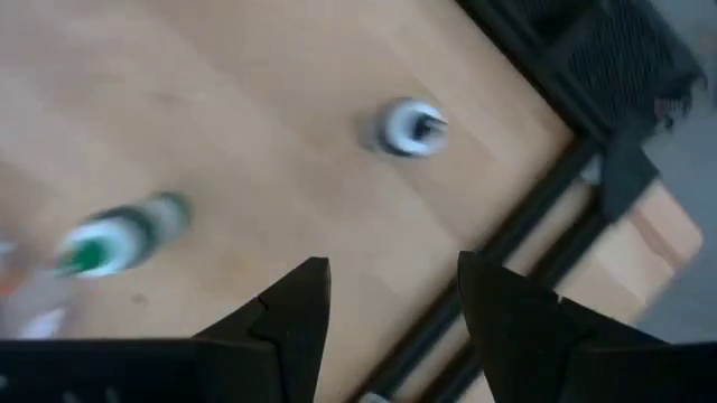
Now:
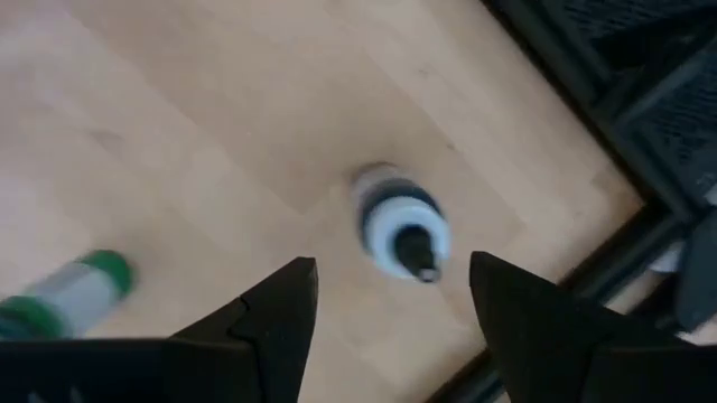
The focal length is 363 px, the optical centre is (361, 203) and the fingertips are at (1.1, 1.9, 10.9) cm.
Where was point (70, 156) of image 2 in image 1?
[139, 113]
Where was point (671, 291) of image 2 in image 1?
[598, 194]
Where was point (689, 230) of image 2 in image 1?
[603, 145]
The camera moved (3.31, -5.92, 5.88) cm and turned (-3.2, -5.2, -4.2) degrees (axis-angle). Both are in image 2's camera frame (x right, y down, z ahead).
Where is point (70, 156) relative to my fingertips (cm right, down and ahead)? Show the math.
In image 1: (139, 113)
Lens distortion: small
Corrected for the turn = (139, 113) rotated by (3.2, 5.2, 4.2) degrees = (186, 82)
Disparity in x = 186 - 70 = 116 px
Pixels from centre = 186 - 361 = -175 px
Depth = (focal length * move right - pixels from centre * move ahead) / disparity = (363 * 3.31 - (-175) * 5.88) / 116 = (1201.53 - (-1029)) / 116 = 2230.53 / 116 = 19.2 cm
Right of the camera ~ -15.6 cm
Down from the camera ~ -2.6 cm
Offset = (right, down, depth) - fingertips = (-15.6, -2.6, 19.2) - (1.1, 1.9, 10.9) = (-16.7, -4.5, 8.3) cm
Between the fingers? no
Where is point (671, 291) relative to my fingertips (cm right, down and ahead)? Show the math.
In image 1: (598, 194)
Lens distortion: small
Corrected for the turn = (598, 194) rotated by (3.2, 5.2, 4.2) degrees = (649, 192)
Disparity in y = 192 - 291 = -99 px
Pixels from centre = 192 - 203 = -11 px
Depth = (focal length * move down - pixels from centre * move ahead) / disparity = (363 * (-5.92) - (-11) * 5.88) / (-99) = (-2148.96 - (-64.68)) / (-99) = -2084.28 / (-99) = 21.1 cm
Right of the camera ~ 18.2 cm
Down from the camera ~ 5.2 cm
Offset = (right, down, depth) - fingertips = (18.2, 5.2, 21.1) - (1.1, 1.9, 10.9) = (17.1, 3.3, 10.2) cm
Between the fingers? no
